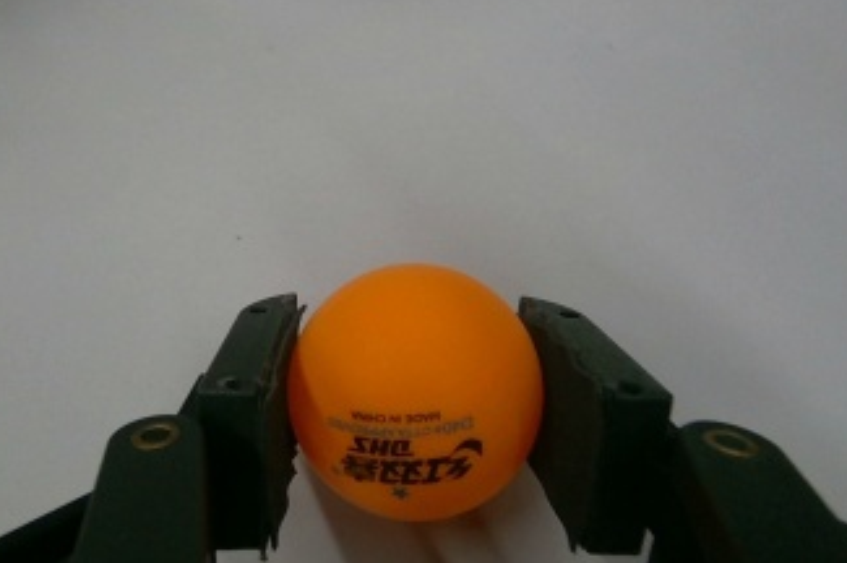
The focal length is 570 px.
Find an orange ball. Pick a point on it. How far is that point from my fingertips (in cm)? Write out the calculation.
Where the fingertips would meet: at (395, 329), depth ≈ 11.2 cm
Orange ball: at (415, 387), depth ≈ 6.2 cm
Forward = object depth - fingertip depth = 6.2 - 11.2 = -5.0 cm
Right of the fingertips ≈ -0.2 cm
Down from the fingertips ≈ 0.3 cm
Distance = √(forward² + right² + down²) = √((-5.0)² + (-0.2)² + 0.3²) = 5.0 cm
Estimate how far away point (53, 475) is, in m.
0.113
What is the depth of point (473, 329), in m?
0.067
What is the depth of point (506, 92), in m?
0.161
